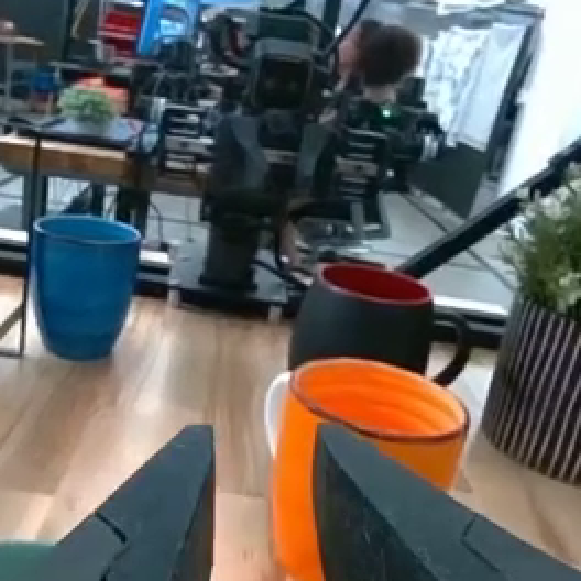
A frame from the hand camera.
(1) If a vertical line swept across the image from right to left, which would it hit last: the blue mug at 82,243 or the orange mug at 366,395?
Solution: the blue mug
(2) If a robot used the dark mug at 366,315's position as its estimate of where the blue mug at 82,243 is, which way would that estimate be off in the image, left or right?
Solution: right
